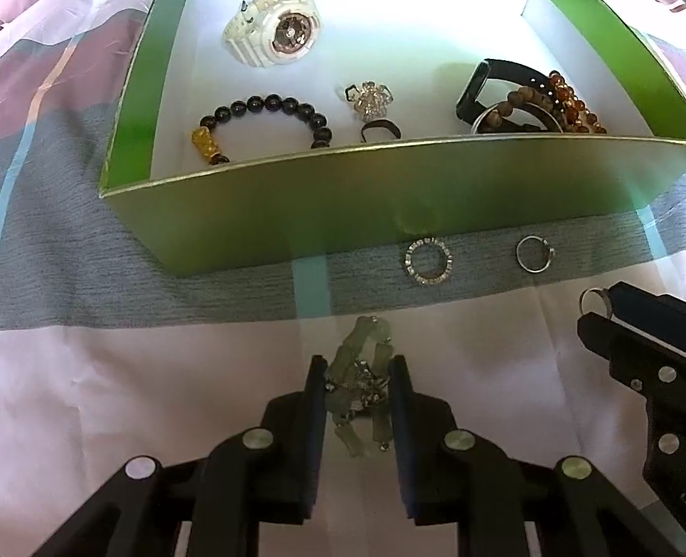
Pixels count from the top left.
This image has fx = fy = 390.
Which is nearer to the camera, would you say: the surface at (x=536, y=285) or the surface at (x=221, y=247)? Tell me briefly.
Pretty sure it's the surface at (x=221, y=247).
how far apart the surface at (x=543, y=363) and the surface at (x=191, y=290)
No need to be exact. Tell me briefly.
Just about 164 mm.
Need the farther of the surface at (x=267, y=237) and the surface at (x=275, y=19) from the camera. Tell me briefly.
That's the surface at (x=275, y=19).
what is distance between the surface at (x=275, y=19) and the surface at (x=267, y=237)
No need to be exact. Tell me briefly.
137 mm
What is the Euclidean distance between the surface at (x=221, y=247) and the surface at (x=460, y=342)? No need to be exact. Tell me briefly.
roughly 108 mm
